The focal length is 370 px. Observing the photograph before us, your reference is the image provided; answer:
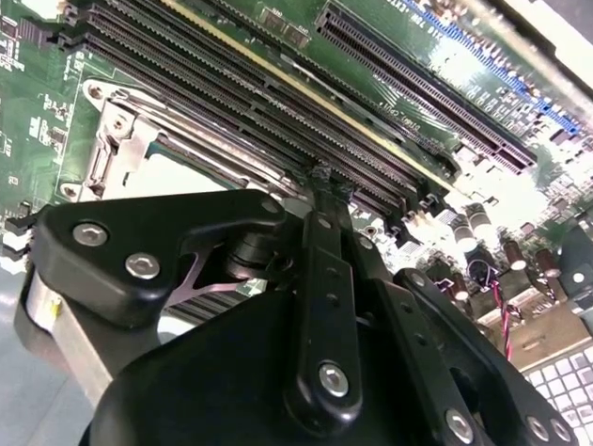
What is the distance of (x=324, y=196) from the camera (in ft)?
0.45

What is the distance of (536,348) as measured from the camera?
0.16 m

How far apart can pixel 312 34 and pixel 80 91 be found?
0.09m

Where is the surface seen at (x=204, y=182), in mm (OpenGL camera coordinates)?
(-38, 17, -152)

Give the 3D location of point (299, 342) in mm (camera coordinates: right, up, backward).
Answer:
(1, -22, -68)

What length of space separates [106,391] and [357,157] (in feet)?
0.38

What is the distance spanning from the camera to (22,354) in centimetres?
17.6

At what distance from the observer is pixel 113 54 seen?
12.6 cm

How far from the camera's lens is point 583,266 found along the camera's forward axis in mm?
156

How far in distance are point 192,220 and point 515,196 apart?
0.13 m

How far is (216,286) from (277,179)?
6.1 centimetres

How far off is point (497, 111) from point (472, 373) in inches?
3.49

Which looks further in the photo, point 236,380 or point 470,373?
point 470,373

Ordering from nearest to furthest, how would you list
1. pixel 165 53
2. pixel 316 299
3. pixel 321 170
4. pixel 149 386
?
pixel 149 386, pixel 316 299, pixel 165 53, pixel 321 170

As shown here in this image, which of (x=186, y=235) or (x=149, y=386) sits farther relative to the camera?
(x=186, y=235)

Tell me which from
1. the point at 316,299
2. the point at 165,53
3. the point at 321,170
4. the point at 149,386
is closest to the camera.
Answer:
the point at 149,386

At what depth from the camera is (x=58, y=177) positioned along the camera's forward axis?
0.550 feet

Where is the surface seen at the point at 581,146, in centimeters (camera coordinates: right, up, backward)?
(10.4, 2.8, -13.5)

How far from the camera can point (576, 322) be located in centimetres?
15.4

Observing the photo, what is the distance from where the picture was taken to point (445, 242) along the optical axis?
0.17m

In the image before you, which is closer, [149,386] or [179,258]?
[149,386]

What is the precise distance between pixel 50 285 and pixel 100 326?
0.043 ft

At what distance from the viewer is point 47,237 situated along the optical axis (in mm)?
68
